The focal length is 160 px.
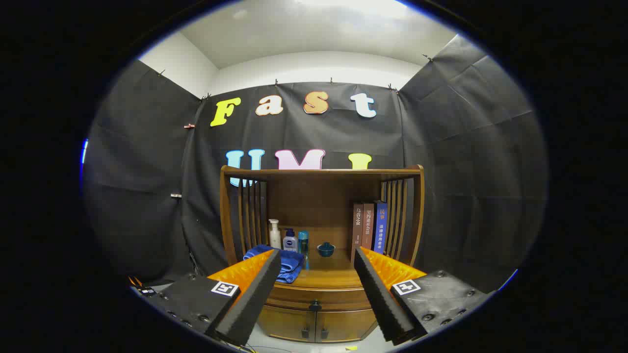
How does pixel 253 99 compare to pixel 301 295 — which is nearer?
pixel 301 295

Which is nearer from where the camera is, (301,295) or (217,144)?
(301,295)

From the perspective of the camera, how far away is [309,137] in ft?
3.62

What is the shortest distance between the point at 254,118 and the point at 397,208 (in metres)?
1.24

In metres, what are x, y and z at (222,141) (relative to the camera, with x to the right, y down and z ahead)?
(-0.776, -0.388, 1.113)

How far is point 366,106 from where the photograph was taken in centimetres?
115.6

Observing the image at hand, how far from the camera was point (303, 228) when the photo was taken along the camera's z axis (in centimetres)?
73.1

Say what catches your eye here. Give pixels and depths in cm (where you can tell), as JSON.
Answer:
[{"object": "folded blue towel", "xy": [285, 262], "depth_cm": 44.6}, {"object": "white pump bottle", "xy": [274, 234], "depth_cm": 60.7}, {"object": "small dark knob", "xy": [315, 306]}, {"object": "countertop", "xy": [328, 279], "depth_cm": 43.0}, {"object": "wooden cabinet", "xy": [321, 215], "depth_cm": 73.3}, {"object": "dark teal lidded bowl", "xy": [326, 249], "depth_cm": 60.0}]

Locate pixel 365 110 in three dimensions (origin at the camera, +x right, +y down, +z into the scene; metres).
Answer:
(0.390, -0.688, 1.149)

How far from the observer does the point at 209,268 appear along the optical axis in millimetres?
1006

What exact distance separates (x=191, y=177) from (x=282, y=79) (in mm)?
1350

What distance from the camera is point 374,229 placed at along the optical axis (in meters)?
0.55

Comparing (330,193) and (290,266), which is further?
(330,193)

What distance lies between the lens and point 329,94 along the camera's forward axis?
1.18 metres

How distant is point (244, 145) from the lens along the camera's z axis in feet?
3.64

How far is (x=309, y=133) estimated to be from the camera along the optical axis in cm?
110.9

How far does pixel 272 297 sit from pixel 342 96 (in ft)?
5.07

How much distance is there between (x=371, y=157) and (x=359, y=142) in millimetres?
148
